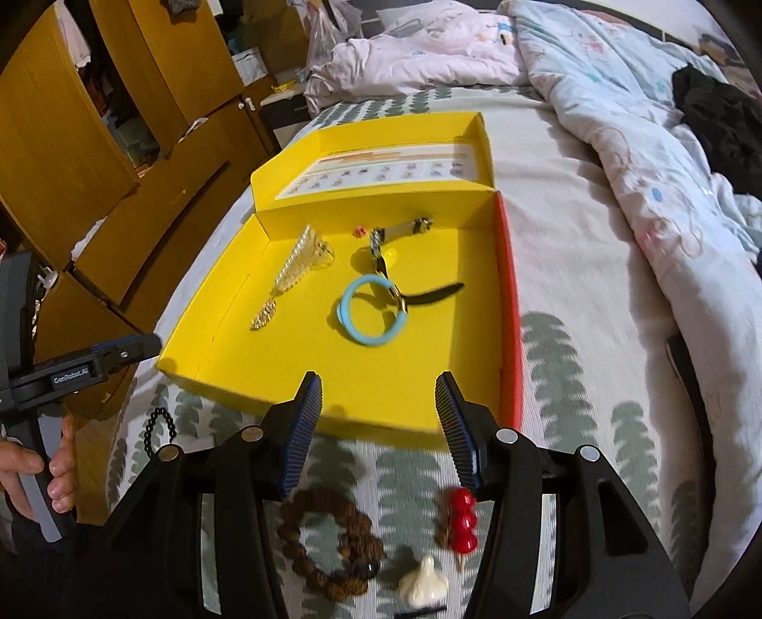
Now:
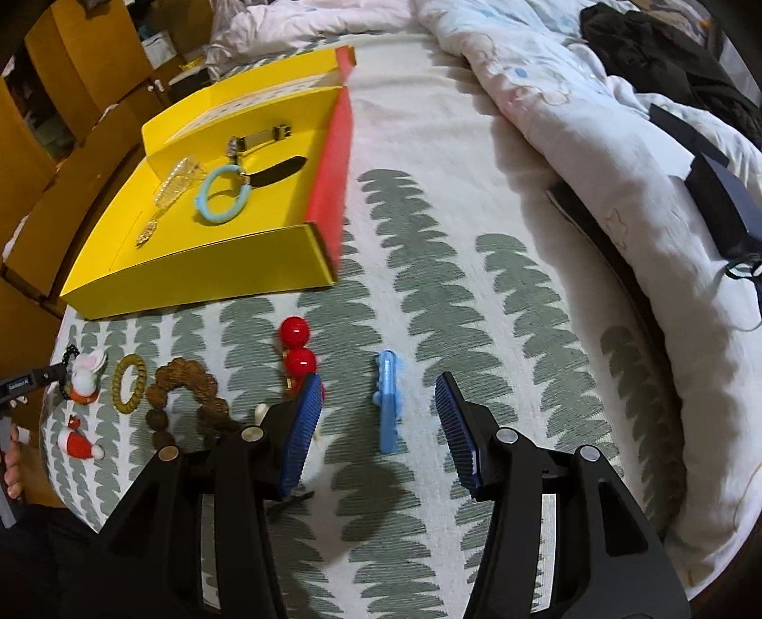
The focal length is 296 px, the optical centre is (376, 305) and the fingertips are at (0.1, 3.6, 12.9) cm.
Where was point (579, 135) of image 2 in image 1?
[708, 307]
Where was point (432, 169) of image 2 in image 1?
[579, 315]
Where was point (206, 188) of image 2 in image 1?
[350, 297]
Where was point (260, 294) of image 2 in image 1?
[424, 449]
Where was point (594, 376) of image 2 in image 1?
[660, 525]
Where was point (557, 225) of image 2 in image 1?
[668, 384]
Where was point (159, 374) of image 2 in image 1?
[298, 498]
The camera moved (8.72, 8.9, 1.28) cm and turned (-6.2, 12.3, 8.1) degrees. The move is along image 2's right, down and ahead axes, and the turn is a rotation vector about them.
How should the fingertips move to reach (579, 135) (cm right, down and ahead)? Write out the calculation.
Match in image 1: (708, 307)
Lens distortion: too large to triangulate
Depth by eye ≈ 17.5 cm
Right of the camera ≈ 17.3 cm
Down from the camera ≈ -14.4 cm
From the fingertips = (right, down, depth) - fingertips = (17.3, -14.4, 17.5) - (0.1, 3.6, 12.9) = (17.2, -18.0, 4.6) cm
Between the fingers? no
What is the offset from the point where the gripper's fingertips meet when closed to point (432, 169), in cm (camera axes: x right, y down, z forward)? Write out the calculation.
Match in image 1: (579, 315)
Lens distortion: too large to triangulate
Depth by eye ≈ 25.6 cm
Right of the camera ≈ 5.4 cm
Down from the camera ≈ -13.0 cm
From the fingertips = (right, down, depth) - fingertips = (5.4, -13.0, 25.6) - (0.1, 3.6, 12.9) = (5.3, -16.6, 12.7) cm
Between the fingers? no
